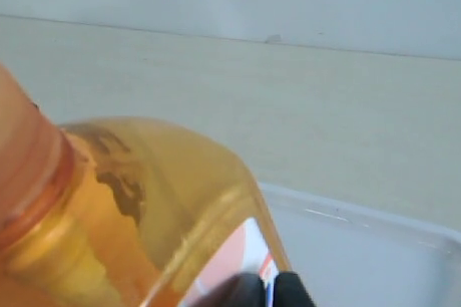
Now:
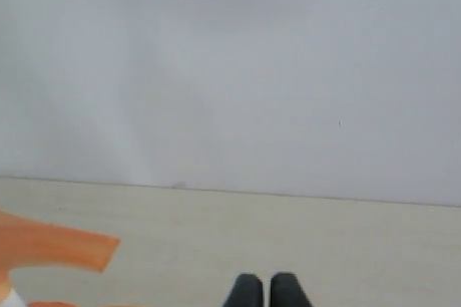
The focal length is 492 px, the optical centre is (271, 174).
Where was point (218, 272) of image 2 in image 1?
[309, 139]
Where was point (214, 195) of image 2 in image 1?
[313, 52]
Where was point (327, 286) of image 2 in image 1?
[446, 166]
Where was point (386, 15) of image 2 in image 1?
out of view
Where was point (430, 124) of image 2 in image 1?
out of view
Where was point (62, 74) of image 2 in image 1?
out of view
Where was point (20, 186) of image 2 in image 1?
[106, 36]
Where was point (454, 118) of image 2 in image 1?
out of view
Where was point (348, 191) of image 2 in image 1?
out of view
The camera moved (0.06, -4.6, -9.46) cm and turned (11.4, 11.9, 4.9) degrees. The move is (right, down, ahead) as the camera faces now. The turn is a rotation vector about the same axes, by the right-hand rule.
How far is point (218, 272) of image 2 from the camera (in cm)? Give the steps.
Match in image 1: (309, 139)
Lens distortion: small
Without the rotation = (309, 139) rotated by (-11.4, -11.9, -4.9) degrees = (207, 239)
Shift in y = 239 - 272 = -33 px
Pixels from centre = 239 - 174 = 65 px
Depth = (focal length * move down - pixels from centre * move ahead) / shift = (492 * (-4.6) - 65 * (-9.46)) / (-33) = (-2263.2 - (-614.9)) / (-33) = -1648.3 / (-33) = 49.9 cm
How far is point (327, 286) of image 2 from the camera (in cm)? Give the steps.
Match in image 1: (446, 166)
Lens distortion: small
Without the rotation = (446, 166) rotated by (-11.4, -11.9, -4.9) degrees = (342, 253)
Shift in y = 253 - 286 = -33 px
Pixels from centre = 253 - 174 = 79 px
Depth = (focal length * move down - pixels from centre * move ahead) / shift = (492 * (-4.6) - 79 * (-9.46)) / (-33) = (-2263.2 - (-747.34)) / (-33) = -1515.86 / (-33) = 45.9 cm
